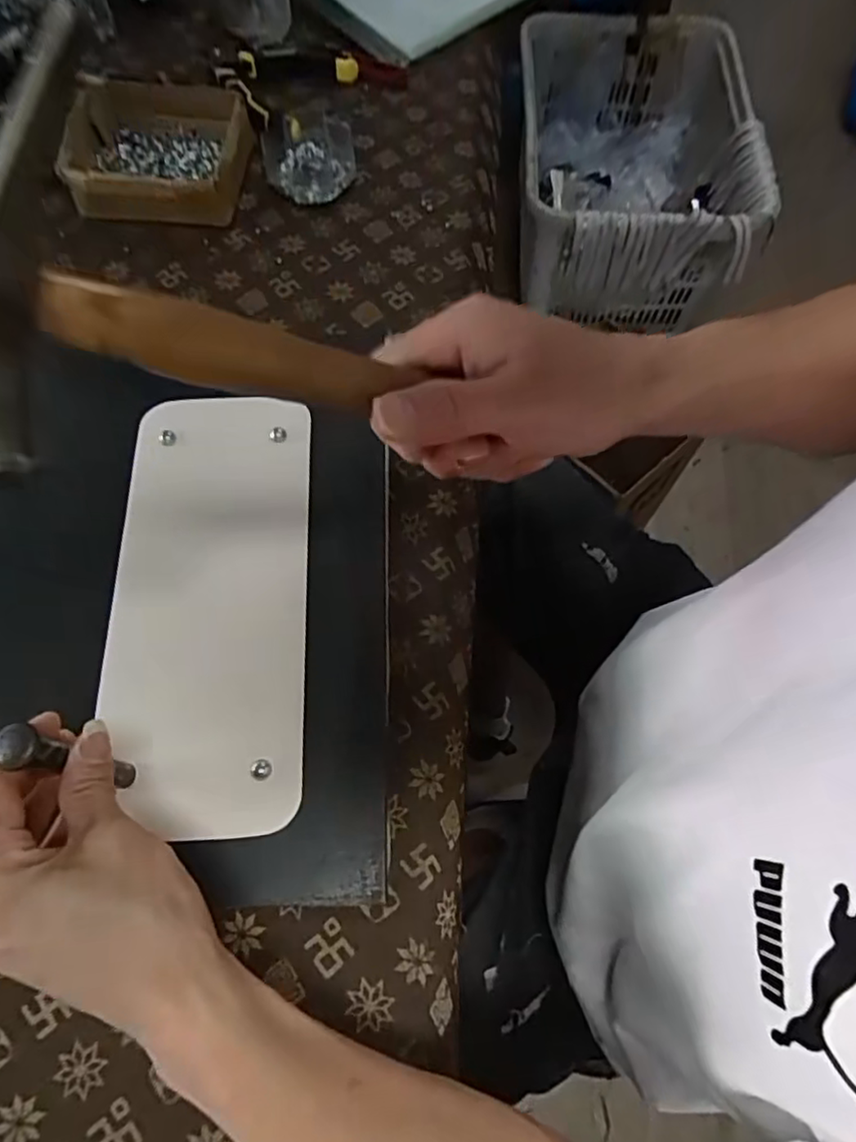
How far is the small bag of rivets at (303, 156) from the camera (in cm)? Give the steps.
Endpoints: (262, 161), (356, 161)
Real size ~ 8.3 cm
Size in the image = 356 - 262 = 94 px
Focal length ~ 630 px
Depth = focal length * real size / size in the image = 630 * 8.3 / 94 = 55.6 cm
